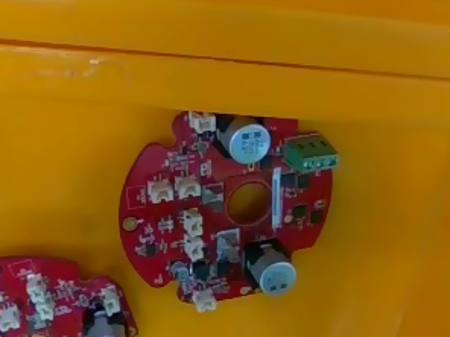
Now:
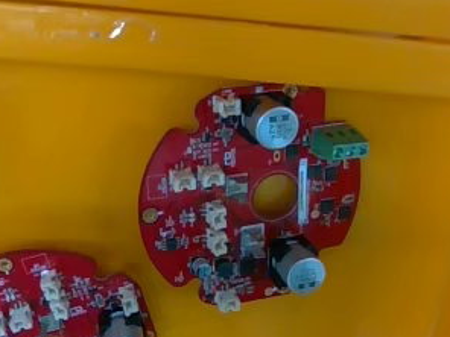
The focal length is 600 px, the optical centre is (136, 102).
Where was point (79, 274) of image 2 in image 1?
[64, 277]
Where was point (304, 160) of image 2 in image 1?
[278, 168]
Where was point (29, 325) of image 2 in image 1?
[17, 325]
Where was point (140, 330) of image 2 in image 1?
[122, 328]
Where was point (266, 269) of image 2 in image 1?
[241, 270]
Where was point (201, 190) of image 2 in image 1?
[178, 200]
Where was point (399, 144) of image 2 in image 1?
[369, 153]
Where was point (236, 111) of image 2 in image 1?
[211, 127]
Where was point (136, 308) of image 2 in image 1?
[117, 308]
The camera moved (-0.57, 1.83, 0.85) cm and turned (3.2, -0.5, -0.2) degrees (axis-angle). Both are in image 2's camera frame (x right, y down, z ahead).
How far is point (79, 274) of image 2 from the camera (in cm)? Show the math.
Same point in image 1: (64, 277)
Lens distortion: small
With the camera's turn undone = (64, 277) rotated by (-3.2, 0.5, 0.2) degrees = (67, 314)
Parallax in y = 314 - 274 = 40 px
Pixels from centre = 314 - 102 = 212 px
Depth = (focal length * move down - pixels from centre * move ahead) / parallax = (600 * 1.83 - 212 * 0.85) / 40 = (1098 - 180.2) / 40 = 917.8 / 40 = 22.9 cm
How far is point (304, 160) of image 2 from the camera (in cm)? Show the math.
Same point in image 1: (278, 168)
Lens distortion: small
With the camera's turn undone = (278, 168) rotated by (-3.2, 0.5, 0.2) degrees = (284, 203)
Parallax in y = 203 - 160 = 43 px
Pixels from centre = 203 - 102 = 101 px
Depth = (focal length * move down - pixels from centre * move ahead) / parallax = (600 * 1.83 - 101 * 0.85) / 43 = (1098 - 85.85) / 43 = 1012.15 / 43 = 23.5 cm
